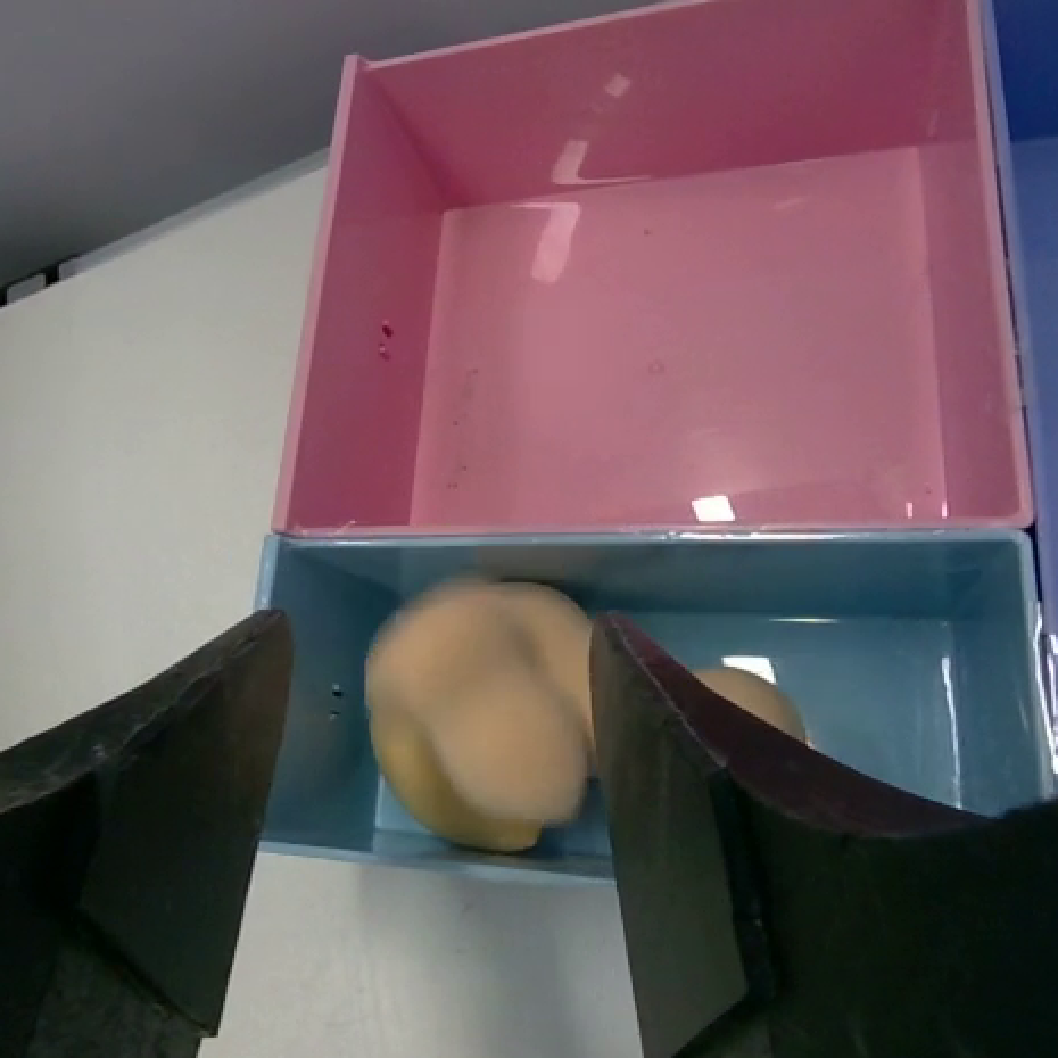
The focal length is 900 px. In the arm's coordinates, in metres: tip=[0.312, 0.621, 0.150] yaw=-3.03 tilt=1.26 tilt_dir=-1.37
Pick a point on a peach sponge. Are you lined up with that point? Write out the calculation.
Peach sponge: pixel (485, 711)
Spot straight below the gripper: (537, 709)
Gap right in the image ≈ -0.012 m
Gap up in the image ≈ -0.001 m
Image right, in the arm's axes = (cos(yaw), sin(yaw)) = (cos(-3.03), sin(-3.03)) = (-0.994, -0.111)
Image up, in the arm's axes = (-sin(yaw), cos(yaw)) = (0.111, -0.994)
Move = gap right · image right + gap up · image up = -0.012 · (-0.994, -0.111) + (-0.001) · (0.111, -0.994) = (0.012, 0.002) m
Goal = tip + move = (0.312, 0.621) + (0.012, 0.002) = (0.324, 0.623) m
Distance to move = √(0.012² + 0.002²) = 0.012 m
Lined up (within 0.02 m)? 0.012 < 0.02, so yes
